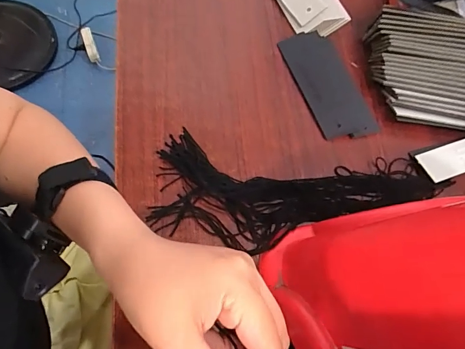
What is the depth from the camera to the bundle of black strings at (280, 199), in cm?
33.4
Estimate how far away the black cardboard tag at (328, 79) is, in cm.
38.9
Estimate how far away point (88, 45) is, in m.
1.308
